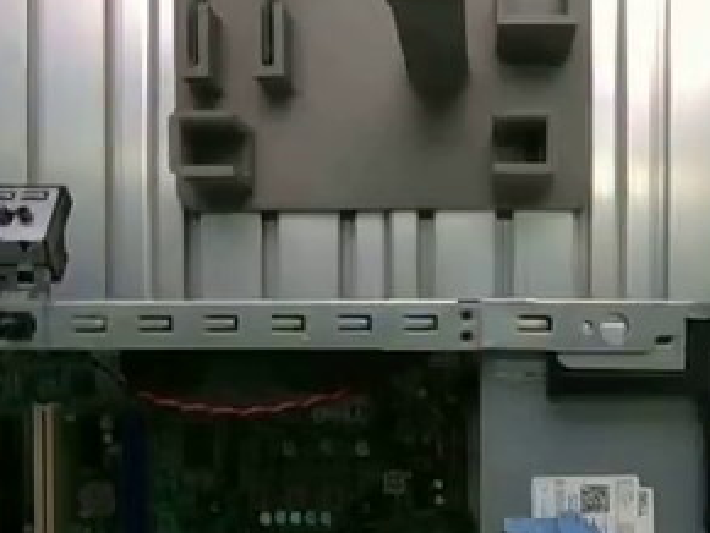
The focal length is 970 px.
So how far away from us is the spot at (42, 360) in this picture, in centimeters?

50.1 centimeters

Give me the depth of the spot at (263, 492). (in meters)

0.475 meters

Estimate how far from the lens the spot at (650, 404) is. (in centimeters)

32.1 centimeters

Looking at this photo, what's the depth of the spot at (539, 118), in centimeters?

44.9 centimeters

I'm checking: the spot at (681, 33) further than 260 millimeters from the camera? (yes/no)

yes

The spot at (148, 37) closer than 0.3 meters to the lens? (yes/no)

no

